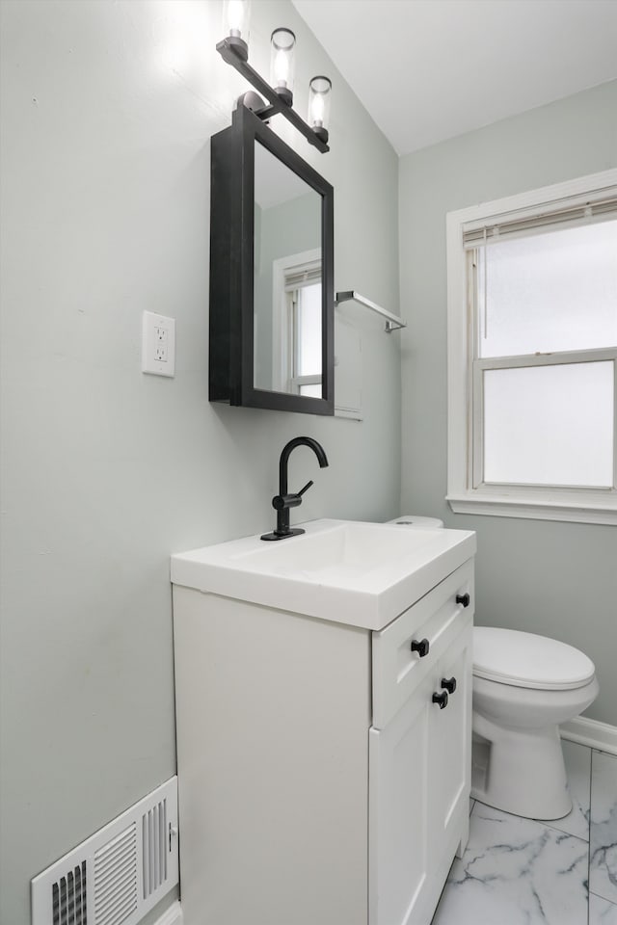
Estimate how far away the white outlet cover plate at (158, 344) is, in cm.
98.0
